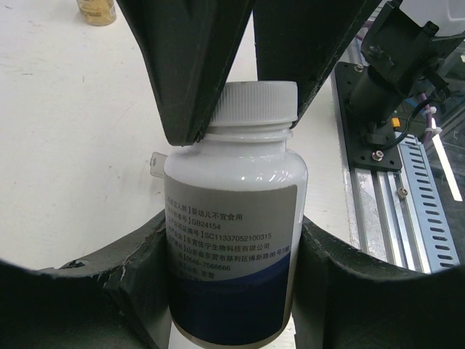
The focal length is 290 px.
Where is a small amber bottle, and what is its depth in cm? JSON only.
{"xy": [96, 10], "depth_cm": 41.0}
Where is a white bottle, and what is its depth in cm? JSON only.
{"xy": [232, 218], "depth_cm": 8.2}
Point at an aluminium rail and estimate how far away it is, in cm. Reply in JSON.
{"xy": [407, 203], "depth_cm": 34.7}
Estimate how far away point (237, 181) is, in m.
0.080
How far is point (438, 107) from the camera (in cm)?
44.4
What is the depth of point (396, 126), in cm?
40.8
